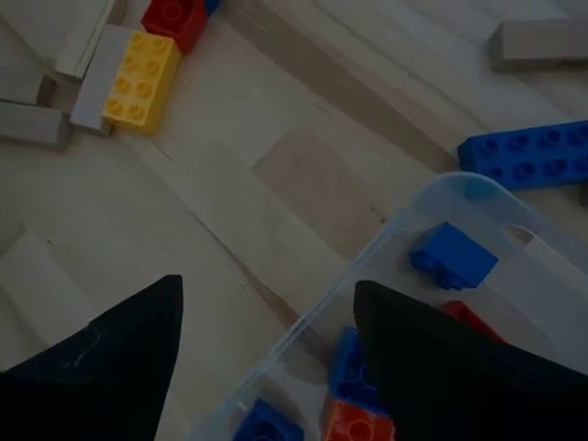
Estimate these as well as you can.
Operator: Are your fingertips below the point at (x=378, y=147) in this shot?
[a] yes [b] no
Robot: a
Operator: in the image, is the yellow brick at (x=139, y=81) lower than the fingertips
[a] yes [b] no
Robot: b
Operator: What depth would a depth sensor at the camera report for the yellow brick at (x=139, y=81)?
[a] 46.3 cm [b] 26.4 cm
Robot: b
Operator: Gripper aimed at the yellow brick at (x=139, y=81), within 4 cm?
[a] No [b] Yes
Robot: a
